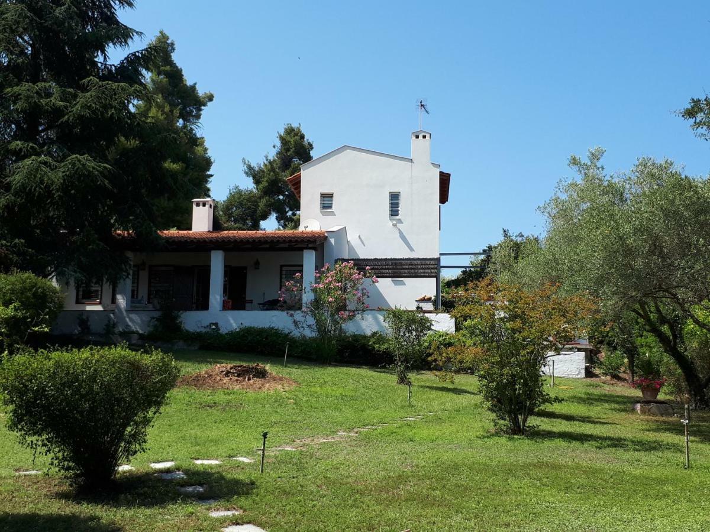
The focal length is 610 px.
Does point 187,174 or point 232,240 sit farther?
point 187,174

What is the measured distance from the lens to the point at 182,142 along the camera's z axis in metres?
35.5

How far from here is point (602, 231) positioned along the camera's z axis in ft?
40.3

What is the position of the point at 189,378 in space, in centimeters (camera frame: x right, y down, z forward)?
(-402, 272, 1470)

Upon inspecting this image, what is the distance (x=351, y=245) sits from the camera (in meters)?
26.0

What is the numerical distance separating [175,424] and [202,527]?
5541mm

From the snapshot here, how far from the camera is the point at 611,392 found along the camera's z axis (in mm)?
19609

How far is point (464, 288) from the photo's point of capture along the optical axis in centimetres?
1229

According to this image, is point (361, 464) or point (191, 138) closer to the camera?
point (361, 464)

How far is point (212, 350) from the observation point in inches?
827

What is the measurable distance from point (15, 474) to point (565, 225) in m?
19.0

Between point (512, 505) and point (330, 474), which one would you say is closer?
point (512, 505)

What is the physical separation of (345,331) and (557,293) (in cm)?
850

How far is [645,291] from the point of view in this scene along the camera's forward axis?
12.1 metres

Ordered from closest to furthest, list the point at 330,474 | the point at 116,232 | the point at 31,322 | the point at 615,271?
1. the point at 330,474
2. the point at 615,271
3. the point at 31,322
4. the point at 116,232

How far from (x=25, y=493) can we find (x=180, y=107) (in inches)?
1416

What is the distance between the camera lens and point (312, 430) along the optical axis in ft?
35.3

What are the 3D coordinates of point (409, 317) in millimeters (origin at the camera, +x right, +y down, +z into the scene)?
(1589, 1486, 17625)

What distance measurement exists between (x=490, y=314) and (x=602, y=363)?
14.9m

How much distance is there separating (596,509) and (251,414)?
7.28m

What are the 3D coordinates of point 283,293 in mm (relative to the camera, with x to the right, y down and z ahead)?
(-2647, 1013, 22359)

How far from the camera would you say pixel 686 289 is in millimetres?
12305

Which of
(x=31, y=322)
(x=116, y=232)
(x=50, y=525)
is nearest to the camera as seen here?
(x=50, y=525)
